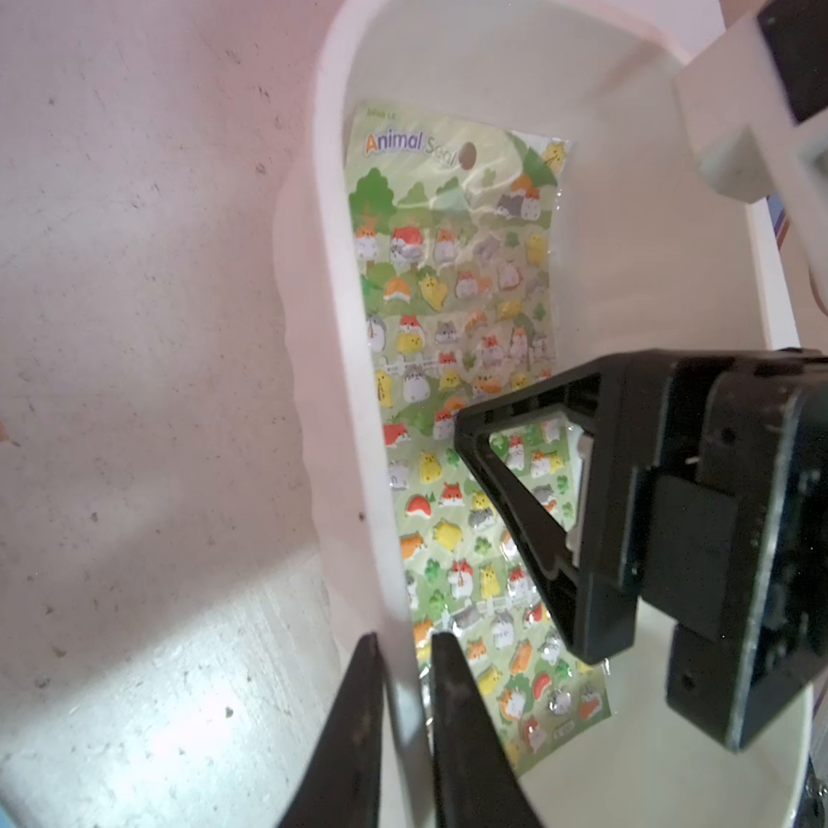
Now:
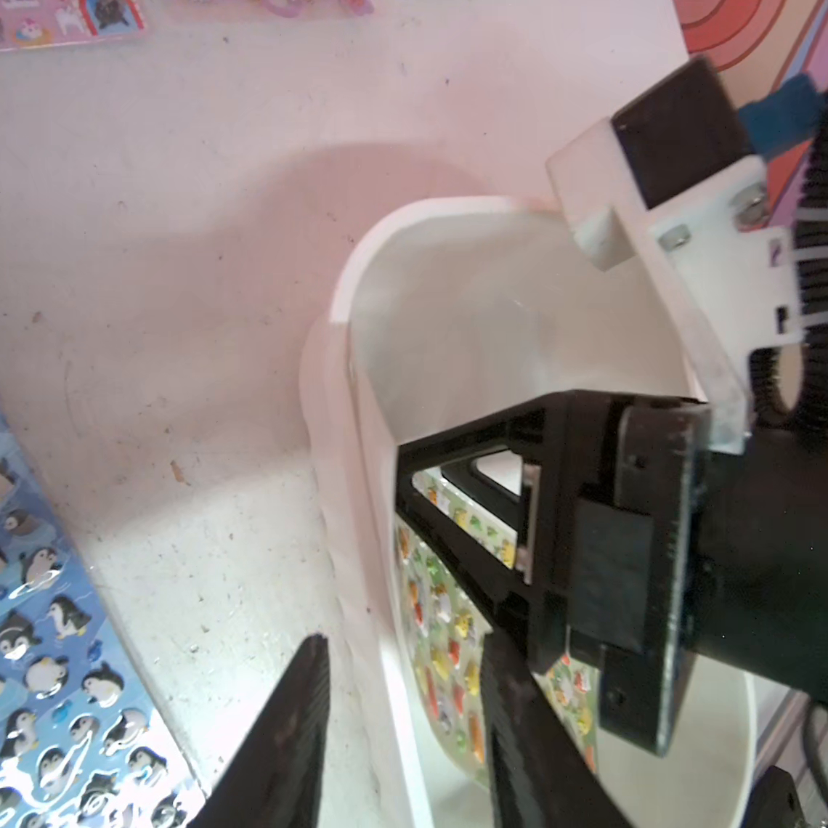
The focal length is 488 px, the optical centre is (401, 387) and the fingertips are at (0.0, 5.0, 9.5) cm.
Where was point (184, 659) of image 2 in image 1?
[27, 699]
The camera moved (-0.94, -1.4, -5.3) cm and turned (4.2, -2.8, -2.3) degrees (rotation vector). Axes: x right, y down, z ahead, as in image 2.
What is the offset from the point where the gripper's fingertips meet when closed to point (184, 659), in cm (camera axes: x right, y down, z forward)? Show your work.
In image 1: (27, 699)
Lens distortion: small
With the camera's turn undone = (27, 699) rotated by (-4.2, 2.8, 2.3) degrees = (34, 724)
Parallax in x = 34 - 184 = -150 px
Pixels from centre = 34 - 401 = -367 px
Depth = (focal length × move right - pixels from centre × move ahead) / parallax = (488 × (-0.94) - (-367) × (-5.3)) / (-150) = (-458.72 - 1945.1) / (-150) = -2403.82 / (-150) = 16.0 cm
Right of the camera ≈ -7.2 cm
Down from the camera ≈ 8.3 cm
Offset = (right, down, depth) - fingertips = (-7.2, 8.3, 16.0) - (0.0, 5.0, 9.5) = (-7.2, 3.3, 6.5) cm
Between the fingers? no
